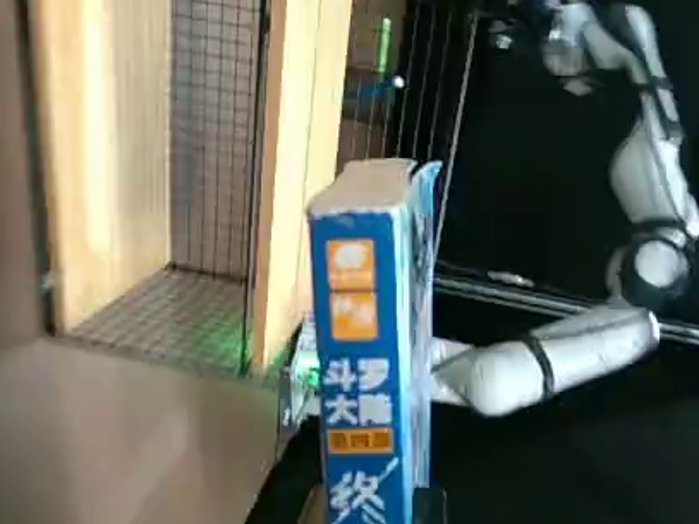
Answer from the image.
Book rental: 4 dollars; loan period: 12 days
Need the closer of point <406, 377> and point <212, 91> to the camera.
Point <406, 377>

what depth is the point at <189, 109> at
[mm]
595 millimeters

Is the book at <373, 435> at a shallower depth than point <536, 265>?
Yes

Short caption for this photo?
Blue book near a robot arm

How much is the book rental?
The book rental is 4 dollars.

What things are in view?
Book, robot arm, wooden panels, wire mesh

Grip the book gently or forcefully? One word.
Gently

